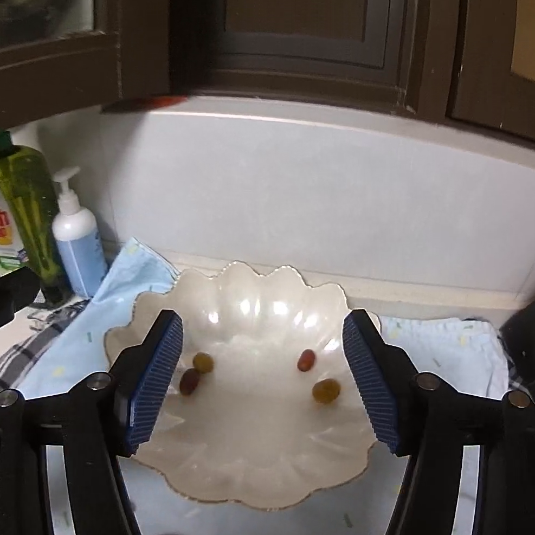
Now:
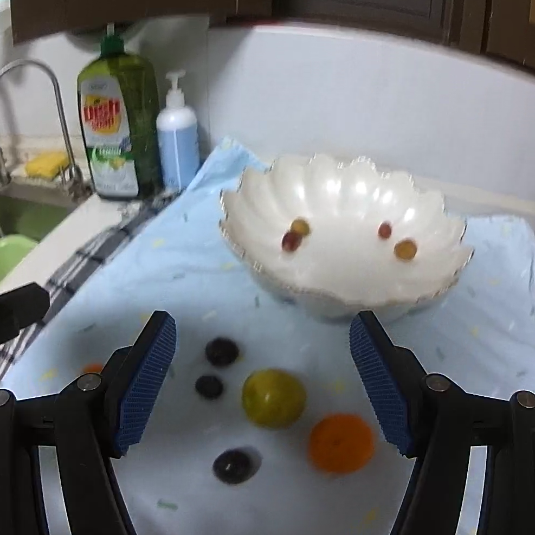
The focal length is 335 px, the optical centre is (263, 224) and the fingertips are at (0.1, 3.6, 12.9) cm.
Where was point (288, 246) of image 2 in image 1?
[186, 389]
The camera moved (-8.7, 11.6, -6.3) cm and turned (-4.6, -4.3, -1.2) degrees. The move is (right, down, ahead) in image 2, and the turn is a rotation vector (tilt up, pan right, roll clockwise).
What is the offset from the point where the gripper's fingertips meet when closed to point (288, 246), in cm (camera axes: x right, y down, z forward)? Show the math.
In image 1: (186, 389)
Lens distortion: too large to triangulate
Depth: about 38.5 cm
Right of the camera = (x - centre x) * depth / focal length = (288 - 263) * 38.5 / 335 = 2.9 cm
Down from the camera = (y - centre y) * depth / focal length = (246 - 224) * 38.5 / 335 = 2.5 cm
From the fingertips = (right, down, depth) - fingertips = (2.9, 2.5, 38.5) - (0.1, 3.6, 12.9) = (2.8, -1.1, 25.6) cm
Between the fingers? no
